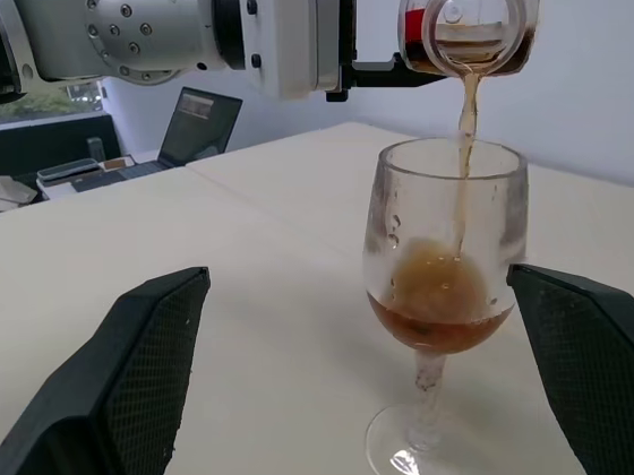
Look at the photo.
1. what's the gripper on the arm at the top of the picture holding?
it's holding a clear container with brown liquid in it.
2. How far back from the drink at (469, 105) is pixel (180, 178) along the optical axis? Measure in centimeters. Answer in JSON.
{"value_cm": 54.4}
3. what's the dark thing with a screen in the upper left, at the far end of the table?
an open laptop
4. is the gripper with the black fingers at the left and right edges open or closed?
it's open
